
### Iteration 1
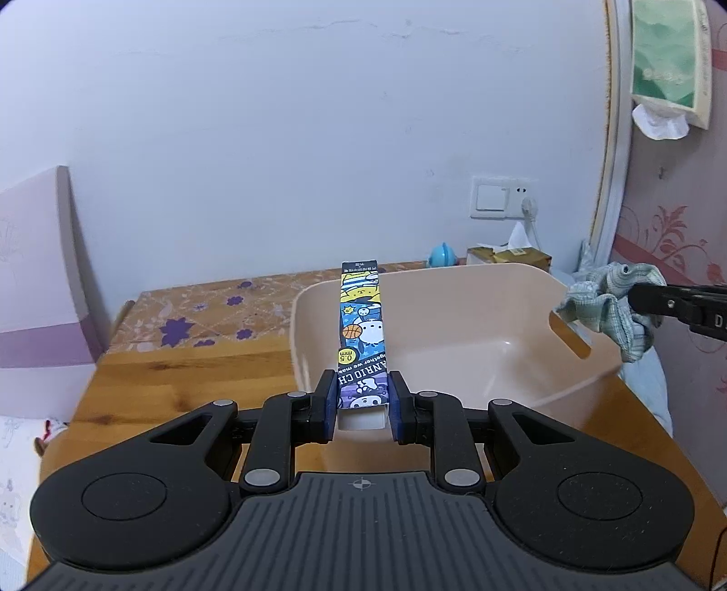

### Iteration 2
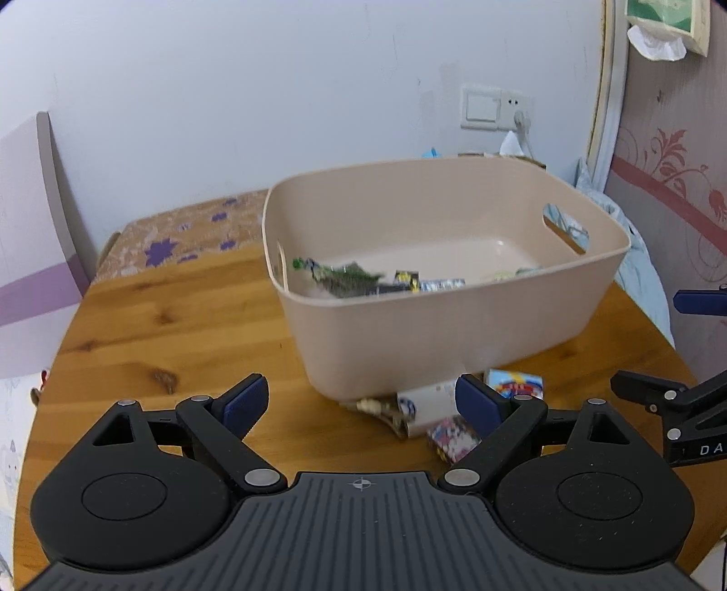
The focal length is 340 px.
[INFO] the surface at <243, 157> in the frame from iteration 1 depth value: 52 cm
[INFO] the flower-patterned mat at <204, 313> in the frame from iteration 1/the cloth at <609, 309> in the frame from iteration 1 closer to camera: the cloth
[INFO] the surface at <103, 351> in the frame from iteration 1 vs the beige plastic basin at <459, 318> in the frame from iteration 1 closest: the beige plastic basin at <459, 318> in the frame from iteration 1
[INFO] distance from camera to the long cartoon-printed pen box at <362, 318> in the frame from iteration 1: 17 cm
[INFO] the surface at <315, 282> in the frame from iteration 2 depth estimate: 35 cm
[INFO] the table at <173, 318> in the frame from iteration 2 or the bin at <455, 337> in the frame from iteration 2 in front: the bin
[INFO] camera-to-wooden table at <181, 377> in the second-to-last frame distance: 39 cm
